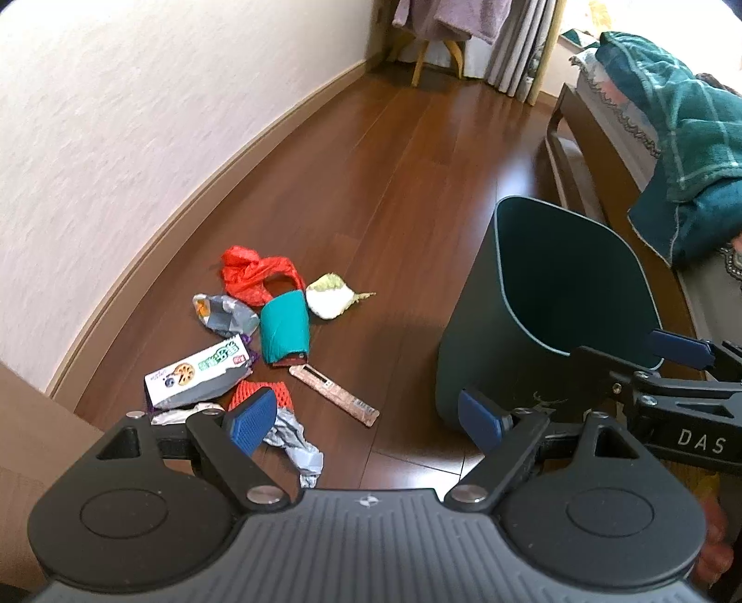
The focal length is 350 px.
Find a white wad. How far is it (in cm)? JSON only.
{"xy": [330, 297], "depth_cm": 60.9}
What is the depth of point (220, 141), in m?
0.67
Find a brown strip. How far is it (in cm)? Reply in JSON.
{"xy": [334, 394], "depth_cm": 52.3}
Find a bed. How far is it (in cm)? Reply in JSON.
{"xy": [598, 121], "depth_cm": 73.9}
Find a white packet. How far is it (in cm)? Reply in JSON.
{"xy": [200, 373], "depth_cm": 46.6}
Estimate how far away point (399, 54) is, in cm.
150.4
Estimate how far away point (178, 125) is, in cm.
52.3
